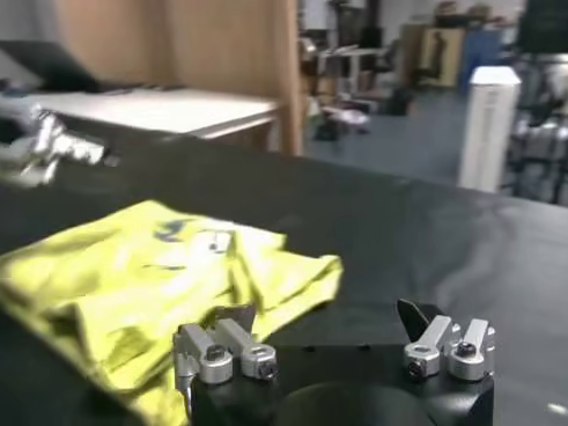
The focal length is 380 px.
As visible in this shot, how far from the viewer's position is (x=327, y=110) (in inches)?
179.38

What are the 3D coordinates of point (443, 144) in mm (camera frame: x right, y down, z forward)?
(1621, -698, 3767)

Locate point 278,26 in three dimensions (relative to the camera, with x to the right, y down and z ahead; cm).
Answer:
(-1.9, -66.9, 137.6)

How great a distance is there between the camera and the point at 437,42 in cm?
618.2

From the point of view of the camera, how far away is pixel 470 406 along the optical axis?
12.7cm

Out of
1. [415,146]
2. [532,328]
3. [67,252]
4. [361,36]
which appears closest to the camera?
[532,328]

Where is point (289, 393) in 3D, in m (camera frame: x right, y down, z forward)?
(0.002, 0.066, 0.138)

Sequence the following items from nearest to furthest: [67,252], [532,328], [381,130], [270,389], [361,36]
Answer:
[270,389], [532,328], [67,252], [381,130], [361,36]

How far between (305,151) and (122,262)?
133.09 inches

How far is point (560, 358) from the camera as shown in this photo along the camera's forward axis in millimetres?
273

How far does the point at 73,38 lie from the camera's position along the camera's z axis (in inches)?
80.05

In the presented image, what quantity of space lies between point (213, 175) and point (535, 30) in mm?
1954

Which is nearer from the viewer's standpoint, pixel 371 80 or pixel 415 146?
pixel 415 146

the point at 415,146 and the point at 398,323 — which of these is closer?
the point at 398,323

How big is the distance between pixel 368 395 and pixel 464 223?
399 millimetres

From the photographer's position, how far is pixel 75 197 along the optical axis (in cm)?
59.4

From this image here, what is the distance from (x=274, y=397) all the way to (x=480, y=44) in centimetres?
747.1

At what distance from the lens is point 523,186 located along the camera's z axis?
8.539 feet

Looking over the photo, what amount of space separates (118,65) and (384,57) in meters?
4.956

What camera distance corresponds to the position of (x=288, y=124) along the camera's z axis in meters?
1.365

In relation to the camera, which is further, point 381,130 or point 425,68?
point 425,68

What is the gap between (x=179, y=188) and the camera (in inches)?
24.28

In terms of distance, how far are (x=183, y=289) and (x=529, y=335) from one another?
0.940 ft
